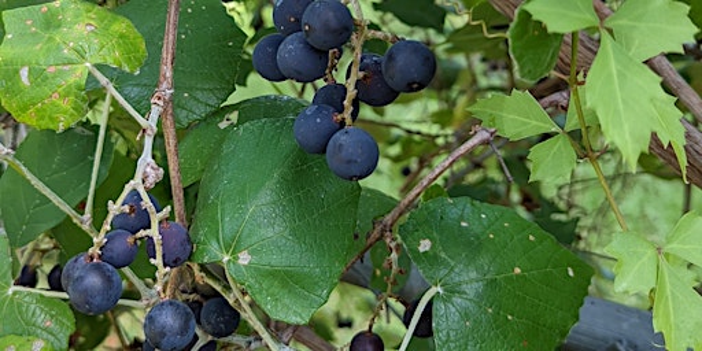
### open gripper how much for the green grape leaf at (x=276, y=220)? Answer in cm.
Probably around 5.2 centimetres.

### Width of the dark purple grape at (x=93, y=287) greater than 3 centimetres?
Nope

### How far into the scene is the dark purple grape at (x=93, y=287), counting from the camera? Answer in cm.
Maybe 38.4 centimetres.

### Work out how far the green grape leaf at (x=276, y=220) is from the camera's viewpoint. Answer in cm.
The depth is 42.9 centimetres.

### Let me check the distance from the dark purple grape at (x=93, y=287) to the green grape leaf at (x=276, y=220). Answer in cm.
Approximately 6.6 centimetres.

